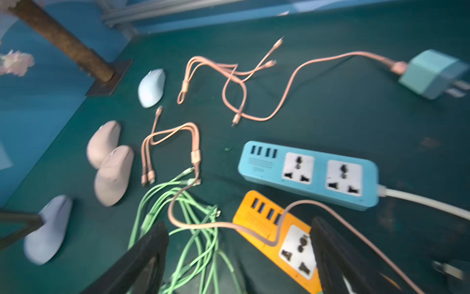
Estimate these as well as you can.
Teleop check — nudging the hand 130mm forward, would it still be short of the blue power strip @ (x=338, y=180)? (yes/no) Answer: no
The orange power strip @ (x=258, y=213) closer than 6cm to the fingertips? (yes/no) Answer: no
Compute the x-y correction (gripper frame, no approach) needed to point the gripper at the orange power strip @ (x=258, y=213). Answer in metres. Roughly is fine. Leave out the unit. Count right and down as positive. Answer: +0.03, +0.08
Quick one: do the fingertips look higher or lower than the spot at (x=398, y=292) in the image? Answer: higher
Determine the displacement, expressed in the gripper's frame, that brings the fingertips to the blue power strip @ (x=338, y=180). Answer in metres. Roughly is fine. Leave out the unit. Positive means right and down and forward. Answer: +0.12, +0.04, +0.09
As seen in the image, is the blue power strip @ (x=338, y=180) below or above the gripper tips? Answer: above
